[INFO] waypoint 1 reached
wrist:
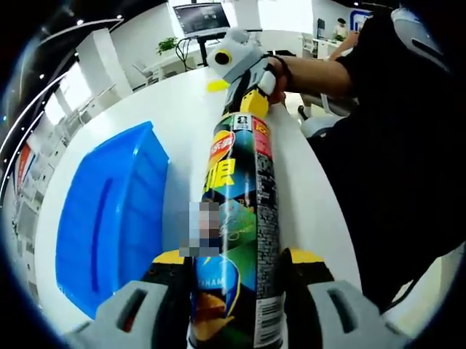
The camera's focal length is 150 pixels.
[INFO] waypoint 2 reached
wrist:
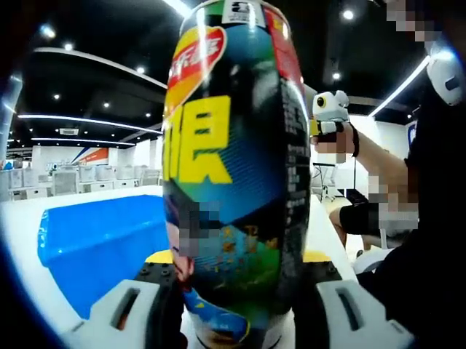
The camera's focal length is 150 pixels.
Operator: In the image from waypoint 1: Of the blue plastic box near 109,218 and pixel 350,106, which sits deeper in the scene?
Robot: Pixel 350,106
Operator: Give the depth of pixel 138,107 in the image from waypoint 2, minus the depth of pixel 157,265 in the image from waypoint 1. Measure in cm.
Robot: 335.2 centimeters
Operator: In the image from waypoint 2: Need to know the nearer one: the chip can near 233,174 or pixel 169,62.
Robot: The chip can near 233,174
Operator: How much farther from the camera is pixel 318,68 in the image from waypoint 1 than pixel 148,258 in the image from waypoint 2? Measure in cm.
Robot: 14.4 centimeters
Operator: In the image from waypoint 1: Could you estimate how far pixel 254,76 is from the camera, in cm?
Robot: 17.7 centimeters
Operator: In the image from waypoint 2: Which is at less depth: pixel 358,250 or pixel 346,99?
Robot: Pixel 346,99
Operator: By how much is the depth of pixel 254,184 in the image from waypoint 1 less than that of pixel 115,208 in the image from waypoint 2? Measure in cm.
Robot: 10.6 centimeters
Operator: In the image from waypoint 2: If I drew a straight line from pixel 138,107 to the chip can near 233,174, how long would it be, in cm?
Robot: 486.5 centimeters
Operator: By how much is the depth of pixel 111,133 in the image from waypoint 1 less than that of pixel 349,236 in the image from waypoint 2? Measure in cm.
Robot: 112.9 centimeters
